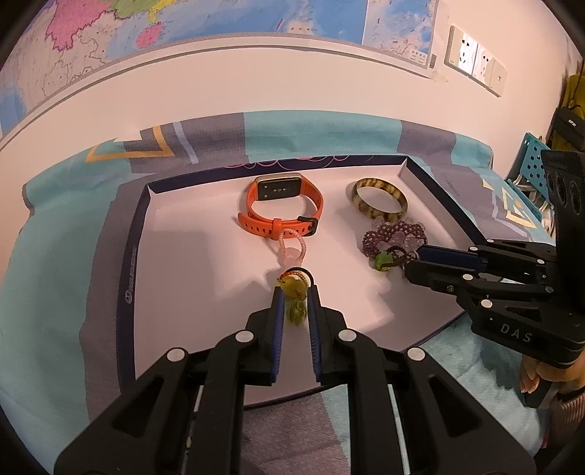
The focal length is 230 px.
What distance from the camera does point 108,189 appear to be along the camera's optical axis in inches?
8.33

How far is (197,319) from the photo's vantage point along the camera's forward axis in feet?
0.426

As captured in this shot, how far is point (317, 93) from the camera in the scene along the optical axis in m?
0.269

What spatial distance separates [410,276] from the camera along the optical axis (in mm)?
146

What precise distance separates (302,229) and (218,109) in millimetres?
208

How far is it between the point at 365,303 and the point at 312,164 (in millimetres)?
144

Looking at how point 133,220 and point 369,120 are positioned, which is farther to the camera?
point 369,120

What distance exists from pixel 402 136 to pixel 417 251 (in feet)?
0.864

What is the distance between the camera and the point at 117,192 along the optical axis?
205 millimetres

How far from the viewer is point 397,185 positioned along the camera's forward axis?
9.93 inches

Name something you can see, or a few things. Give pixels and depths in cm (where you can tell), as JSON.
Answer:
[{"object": "yellow-green ring", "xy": [294, 289]}, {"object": "orange watch", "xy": [280, 216]}, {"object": "shallow white tray", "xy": [176, 263], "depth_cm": 15.5}]

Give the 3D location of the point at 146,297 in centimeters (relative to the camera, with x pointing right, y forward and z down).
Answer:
(-10.5, 12.9, 4.4)

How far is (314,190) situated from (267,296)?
0.336 feet

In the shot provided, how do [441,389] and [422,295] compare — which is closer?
[441,389]

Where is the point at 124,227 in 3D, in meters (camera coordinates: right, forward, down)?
(-0.165, 0.172, -0.008)

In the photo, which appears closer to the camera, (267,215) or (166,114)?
(267,215)

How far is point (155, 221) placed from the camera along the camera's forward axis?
7.00 inches

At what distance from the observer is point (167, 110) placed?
22.6cm
